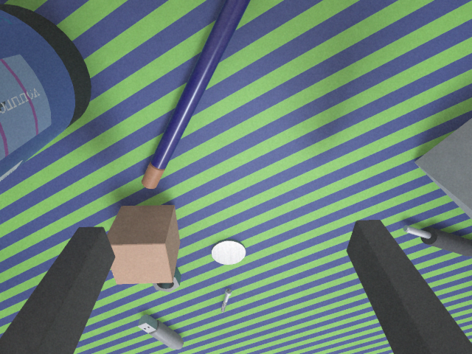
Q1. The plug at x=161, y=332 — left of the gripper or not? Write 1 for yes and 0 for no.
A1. 1

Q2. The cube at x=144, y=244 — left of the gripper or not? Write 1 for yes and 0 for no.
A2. 1

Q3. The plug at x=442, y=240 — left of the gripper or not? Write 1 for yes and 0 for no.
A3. 0

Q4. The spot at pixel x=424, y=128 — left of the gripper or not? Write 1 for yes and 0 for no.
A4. 0

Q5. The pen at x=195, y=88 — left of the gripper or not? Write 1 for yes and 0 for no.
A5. 1

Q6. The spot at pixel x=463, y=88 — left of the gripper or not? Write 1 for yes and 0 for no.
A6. 0

